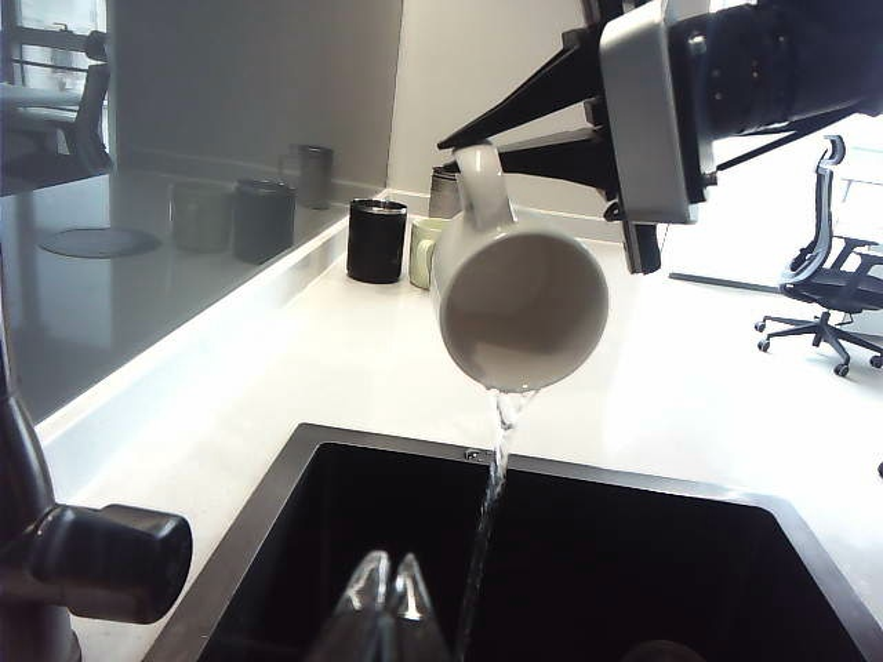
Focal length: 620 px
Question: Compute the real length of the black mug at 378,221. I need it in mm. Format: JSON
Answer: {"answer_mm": 118}

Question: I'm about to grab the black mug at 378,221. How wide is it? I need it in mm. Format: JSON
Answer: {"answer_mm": 79}

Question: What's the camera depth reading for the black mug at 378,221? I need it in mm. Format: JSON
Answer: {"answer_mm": 883}

